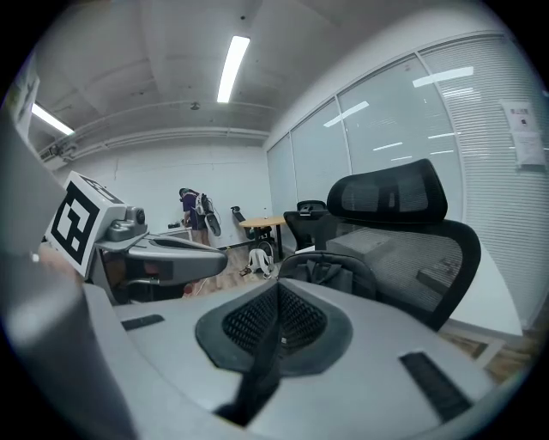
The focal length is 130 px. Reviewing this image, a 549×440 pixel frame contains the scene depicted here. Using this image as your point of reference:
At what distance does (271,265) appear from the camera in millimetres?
1937

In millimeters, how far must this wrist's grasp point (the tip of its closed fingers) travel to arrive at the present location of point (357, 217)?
388

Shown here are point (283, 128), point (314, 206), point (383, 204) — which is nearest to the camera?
point (383, 204)

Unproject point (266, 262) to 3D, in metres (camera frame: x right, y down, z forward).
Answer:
(-0.160, 0.675, 1.870)

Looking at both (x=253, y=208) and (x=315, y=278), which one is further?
(x=253, y=208)

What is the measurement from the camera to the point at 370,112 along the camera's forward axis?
0.91 m

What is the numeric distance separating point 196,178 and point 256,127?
1.90 metres

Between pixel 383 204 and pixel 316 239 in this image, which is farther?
pixel 316 239

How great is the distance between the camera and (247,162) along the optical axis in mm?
3038

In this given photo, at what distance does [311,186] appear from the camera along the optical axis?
1.91 meters

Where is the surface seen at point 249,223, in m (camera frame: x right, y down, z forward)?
(-0.477, 0.111, 2.180)

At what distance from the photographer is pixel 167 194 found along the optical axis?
2.37 metres

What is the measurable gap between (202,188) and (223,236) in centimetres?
123.6

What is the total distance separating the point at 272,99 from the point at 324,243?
3287 mm

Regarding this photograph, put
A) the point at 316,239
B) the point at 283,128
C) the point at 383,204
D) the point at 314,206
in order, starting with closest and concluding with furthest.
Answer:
the point at 383,204, the point at 316,239, the point at 314,206, the point at 283,128

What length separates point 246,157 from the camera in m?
3.02

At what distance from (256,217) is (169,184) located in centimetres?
220.5

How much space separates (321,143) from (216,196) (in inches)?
95.28

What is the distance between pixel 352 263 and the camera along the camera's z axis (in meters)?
0.30

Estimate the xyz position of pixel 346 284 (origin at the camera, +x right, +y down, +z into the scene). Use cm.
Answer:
(17.5, 16.9, 28.4)

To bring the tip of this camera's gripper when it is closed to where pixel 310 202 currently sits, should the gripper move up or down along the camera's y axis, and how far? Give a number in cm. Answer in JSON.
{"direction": "up", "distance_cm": 18.5}

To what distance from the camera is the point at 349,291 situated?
273mm

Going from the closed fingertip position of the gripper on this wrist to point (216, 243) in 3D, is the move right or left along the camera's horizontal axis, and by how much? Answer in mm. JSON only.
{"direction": "left", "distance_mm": 1451}

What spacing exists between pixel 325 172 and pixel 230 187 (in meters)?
2.19

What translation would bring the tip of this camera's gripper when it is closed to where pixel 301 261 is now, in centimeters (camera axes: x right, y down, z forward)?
(8.1, 8.1, 26.9)

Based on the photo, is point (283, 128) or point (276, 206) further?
point (276, 206)

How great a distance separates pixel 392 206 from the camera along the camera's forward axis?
282 mm
